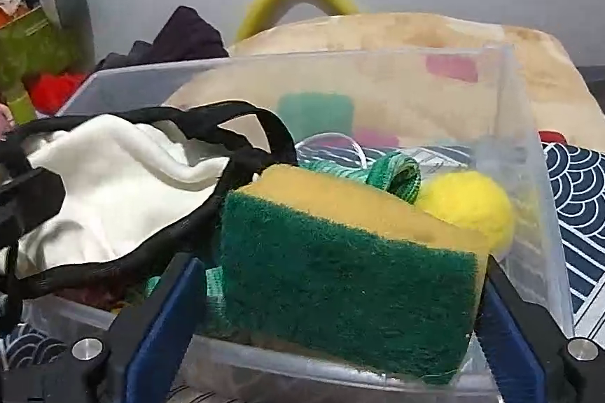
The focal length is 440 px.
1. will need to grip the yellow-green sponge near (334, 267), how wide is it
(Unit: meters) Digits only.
0.045
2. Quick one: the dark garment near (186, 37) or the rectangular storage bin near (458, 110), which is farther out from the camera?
dark garment
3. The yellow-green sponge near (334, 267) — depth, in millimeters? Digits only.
100
